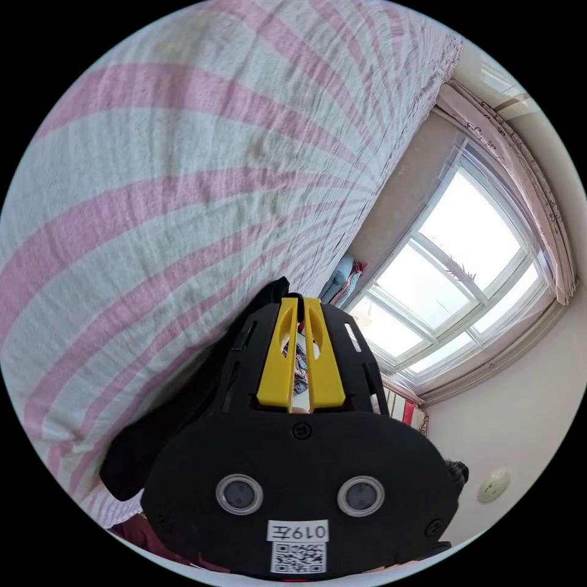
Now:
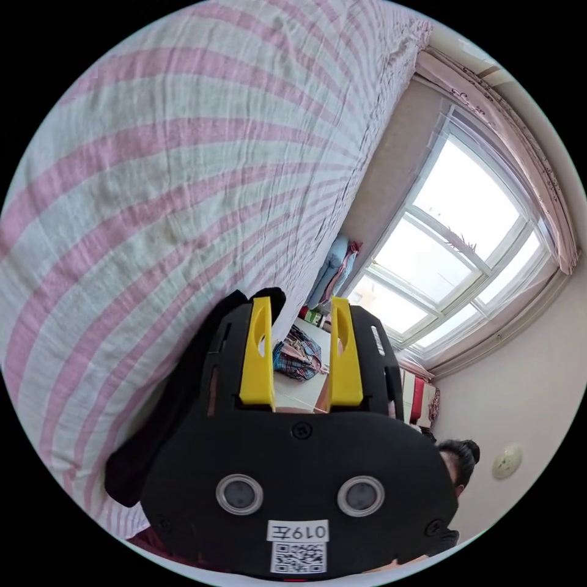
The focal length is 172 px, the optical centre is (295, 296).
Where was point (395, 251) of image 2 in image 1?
[397, 275]
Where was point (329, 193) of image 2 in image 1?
[352, 211]
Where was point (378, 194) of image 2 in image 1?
[387, 219]
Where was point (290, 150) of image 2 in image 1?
[345, 168]
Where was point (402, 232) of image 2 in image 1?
[405, 258]
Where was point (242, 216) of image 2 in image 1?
[306, 212]
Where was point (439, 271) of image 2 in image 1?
[438, 298]
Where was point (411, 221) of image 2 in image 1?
[415, 248]
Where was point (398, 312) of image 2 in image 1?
[394, 335]
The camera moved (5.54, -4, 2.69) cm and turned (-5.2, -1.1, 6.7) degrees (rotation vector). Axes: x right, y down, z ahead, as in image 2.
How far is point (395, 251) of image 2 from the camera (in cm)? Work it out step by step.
Match in image 1: (397, 275)
Lens distortion: too large to triangulate
Depth ≈ 195.5 cm
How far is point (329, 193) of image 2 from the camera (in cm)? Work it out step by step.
Match in image 1: (352, 211)
Lens distortion: too large to triangulate
Depth ≈ 40.6 cm
